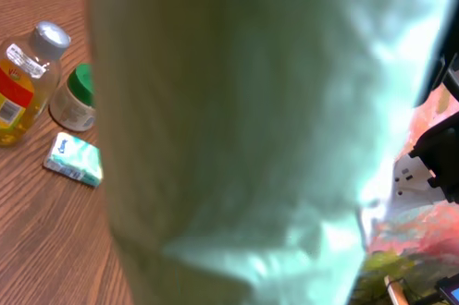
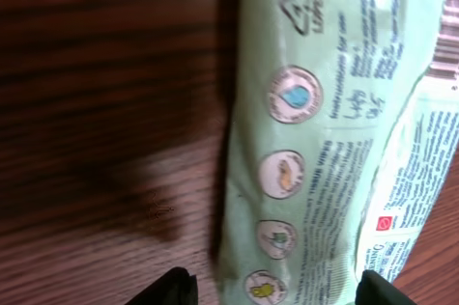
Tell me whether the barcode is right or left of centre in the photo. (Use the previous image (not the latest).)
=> left
